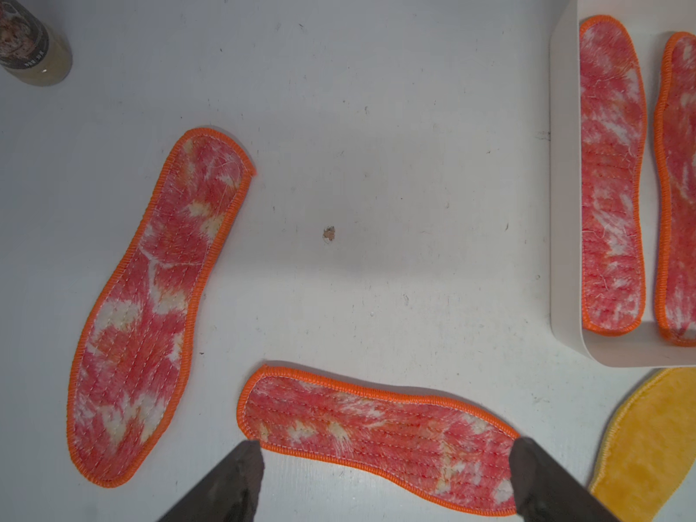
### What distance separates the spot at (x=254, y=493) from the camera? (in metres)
Roughly 0.084 metres.

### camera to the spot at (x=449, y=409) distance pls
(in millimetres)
Roughly 227 millimetres.

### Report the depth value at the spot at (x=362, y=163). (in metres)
Roughly 0.246 metres.

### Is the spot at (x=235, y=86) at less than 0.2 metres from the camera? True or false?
False.

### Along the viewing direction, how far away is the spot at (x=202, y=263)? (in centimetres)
Roughly 23.4 centimetres.

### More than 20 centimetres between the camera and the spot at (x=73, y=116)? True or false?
True.

